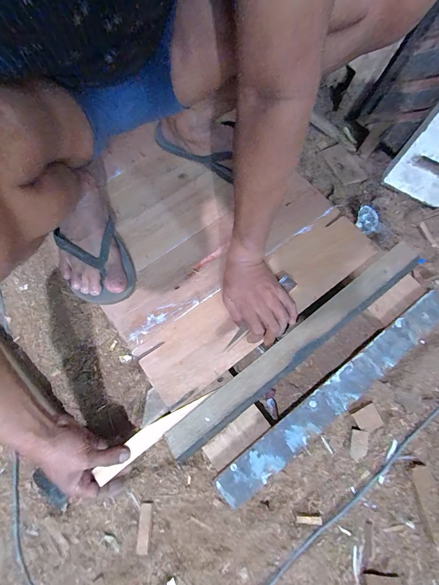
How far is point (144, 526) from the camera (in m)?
0.455
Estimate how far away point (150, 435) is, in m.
0.456
